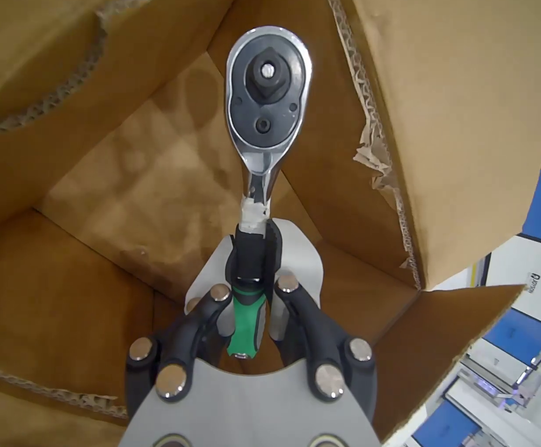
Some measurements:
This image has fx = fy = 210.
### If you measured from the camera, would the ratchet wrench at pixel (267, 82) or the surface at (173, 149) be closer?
The ratchet wrench at pixel (267, 82)

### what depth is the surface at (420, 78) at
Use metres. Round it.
0.12 m

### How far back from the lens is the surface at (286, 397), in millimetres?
54 mm

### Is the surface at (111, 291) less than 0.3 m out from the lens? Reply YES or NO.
YES

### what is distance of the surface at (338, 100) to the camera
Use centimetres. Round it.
14 cm

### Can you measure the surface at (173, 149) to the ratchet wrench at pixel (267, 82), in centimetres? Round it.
18 cm

